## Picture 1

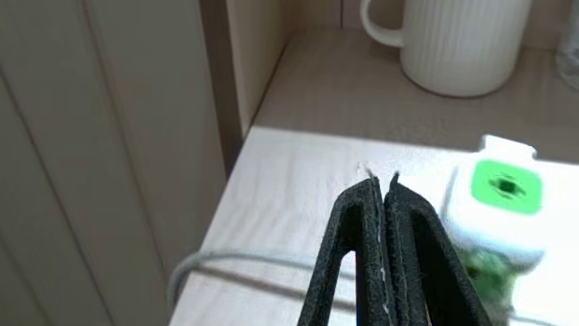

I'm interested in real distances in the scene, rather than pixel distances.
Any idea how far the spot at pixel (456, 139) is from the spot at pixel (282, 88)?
The spot at pixel (456, 139) and the spot at pixel (282, 88) sit about 13.8 centimetres from each other.
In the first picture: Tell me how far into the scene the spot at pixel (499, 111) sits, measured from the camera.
In camera coordinates, the spot at pixel (499, 111) has a depth of 44.8 centimetres.
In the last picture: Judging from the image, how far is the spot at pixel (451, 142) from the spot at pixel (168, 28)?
Straight-line distance, the spot at pixel (451, 142) to the spot at pixel (168, 28): 31.4 centimetres.
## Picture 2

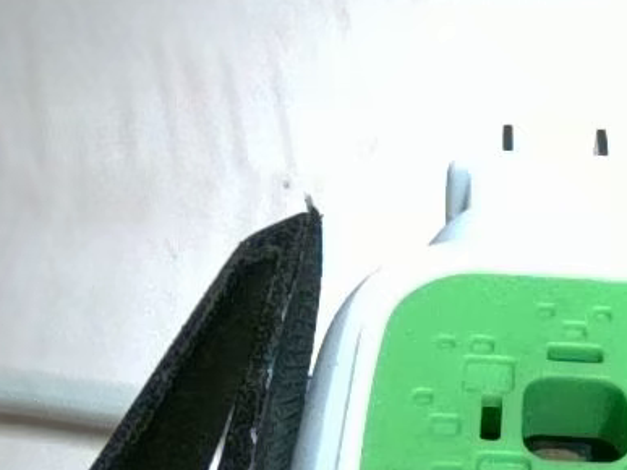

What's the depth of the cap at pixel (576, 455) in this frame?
The cap at pixel (576, 455) appears at a camera distance of 8.6 centimetres.
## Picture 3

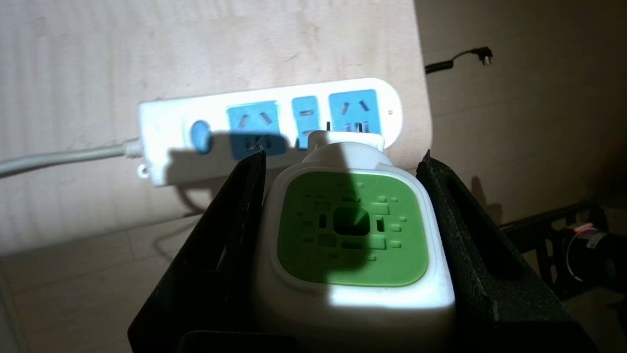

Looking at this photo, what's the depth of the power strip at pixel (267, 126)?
Relative to the camera, the power strip at pixel (267, 126) sits at a depth of 22.9 centimetres.
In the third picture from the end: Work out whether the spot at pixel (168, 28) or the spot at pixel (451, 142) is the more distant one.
Between the spot at pixel (168, 28) and the spot at pixel (451, 142), the one lying at greater depth is the spot at pixel (168, 28).
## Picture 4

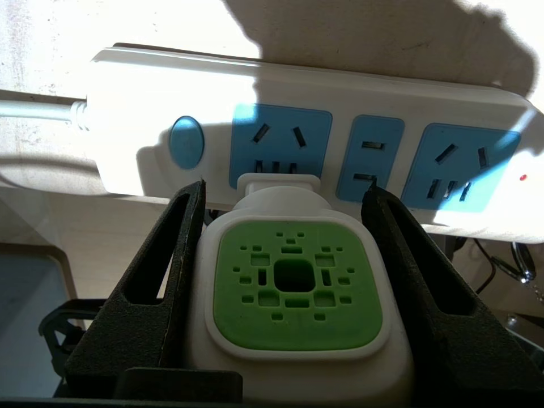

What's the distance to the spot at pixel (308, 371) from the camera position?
Along the camera's viewing axis, the spot at pixel (308, 371) is 7.1 centimetres out.
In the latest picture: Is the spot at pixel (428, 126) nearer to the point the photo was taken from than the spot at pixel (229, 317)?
no
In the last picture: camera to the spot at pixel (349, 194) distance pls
The camera sees the spot at pixel (349, 194) at a depth of 16.6 centimetres.
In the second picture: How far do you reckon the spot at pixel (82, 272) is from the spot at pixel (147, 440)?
The spot at pixel (82, 272) and the spot at pixel (147, 440) sit about 23.2 centimetres from each other.
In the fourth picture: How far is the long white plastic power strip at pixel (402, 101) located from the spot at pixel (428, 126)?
The real-world distance between the long white plastic power strip at pixel (402, 101) and the spot at pixel (428, 126) is approximately 1.6 centimetres.
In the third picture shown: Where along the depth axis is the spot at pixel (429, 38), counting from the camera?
From the lens, the spot at pixel (429, 38) is about 107.8 centimetres away.
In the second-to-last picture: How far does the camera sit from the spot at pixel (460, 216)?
The spot at pixel (460, 216) appears at a camera distance of 8.9 centimetres.
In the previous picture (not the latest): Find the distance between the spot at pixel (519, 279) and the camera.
The range from the camera to the spot at pixel (519, 279) is 7.4 centimetres.
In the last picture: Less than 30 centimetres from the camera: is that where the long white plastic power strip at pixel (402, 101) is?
yes
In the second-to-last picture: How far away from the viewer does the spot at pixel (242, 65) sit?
The camera depth at the spot at pixel (242, 65) is 25.3 centimetres.
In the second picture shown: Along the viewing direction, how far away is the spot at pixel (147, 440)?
The spot at pixel (147, 440) sits 8.7 centimetres from the camera.
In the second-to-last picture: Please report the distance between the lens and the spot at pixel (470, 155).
Judging by eye, the spot at pixel (470, 155) is 118.4 centimetres from the camera.
